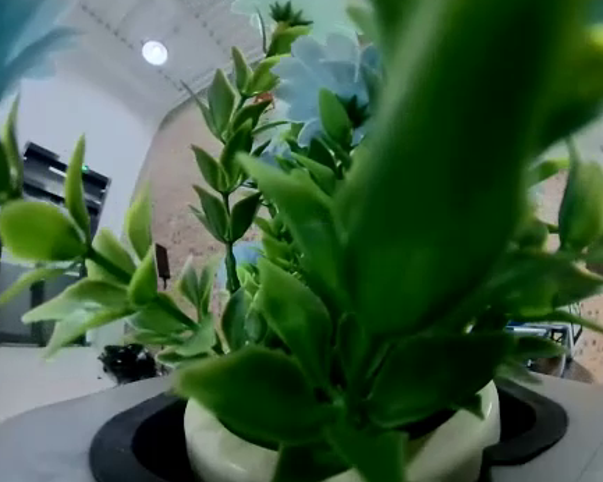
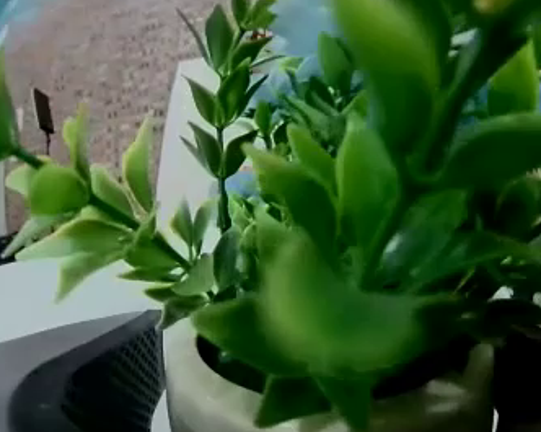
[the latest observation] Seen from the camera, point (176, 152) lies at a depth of 5 ft.
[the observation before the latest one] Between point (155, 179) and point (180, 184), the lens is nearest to point (180, 184).
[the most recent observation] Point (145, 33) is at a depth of 6 ft.
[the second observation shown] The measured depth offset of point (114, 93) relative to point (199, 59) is 1 ft.
